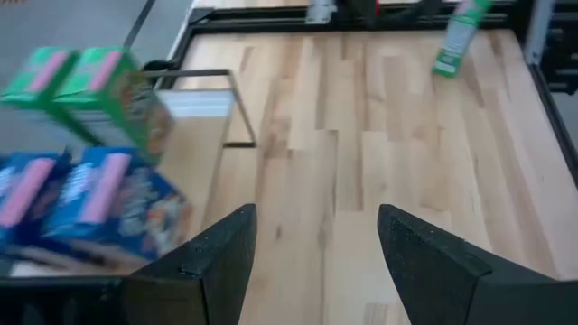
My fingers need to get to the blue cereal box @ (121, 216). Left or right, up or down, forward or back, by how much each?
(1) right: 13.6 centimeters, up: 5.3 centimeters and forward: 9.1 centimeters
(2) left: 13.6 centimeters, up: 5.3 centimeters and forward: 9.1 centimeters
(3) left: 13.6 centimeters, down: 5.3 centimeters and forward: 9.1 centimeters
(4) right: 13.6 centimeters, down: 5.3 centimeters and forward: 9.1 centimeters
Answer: (3)
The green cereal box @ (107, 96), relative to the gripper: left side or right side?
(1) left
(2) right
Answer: (1)
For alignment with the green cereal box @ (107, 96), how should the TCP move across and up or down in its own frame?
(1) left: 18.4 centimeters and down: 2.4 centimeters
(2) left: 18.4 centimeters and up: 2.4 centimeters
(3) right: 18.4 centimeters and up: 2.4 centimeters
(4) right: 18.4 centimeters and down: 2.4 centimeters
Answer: (2)
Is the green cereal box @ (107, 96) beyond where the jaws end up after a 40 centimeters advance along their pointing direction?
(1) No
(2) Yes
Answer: (1)
